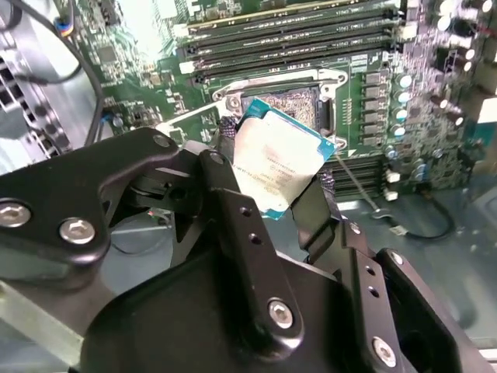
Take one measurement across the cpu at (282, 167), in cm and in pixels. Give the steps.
Real span ~ 4.3 cm
Endpoints: (234, 138), (308, 184)
Apparent span = sqrt((308 - 234)**2 + (184 - 138)**2) = 87 px
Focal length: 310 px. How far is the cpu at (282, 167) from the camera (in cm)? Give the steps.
Distance from the camera = focal length * real span / apparent span = 310 * 4.3 / 87 = 15.3 cm
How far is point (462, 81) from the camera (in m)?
0.228
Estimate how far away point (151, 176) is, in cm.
9.8
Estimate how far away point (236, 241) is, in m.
0.074
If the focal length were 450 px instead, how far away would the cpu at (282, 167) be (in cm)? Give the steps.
Distance from the camera = focal length * real span / apparent span = 450 * 4.3 / 87 = 22.2 cm
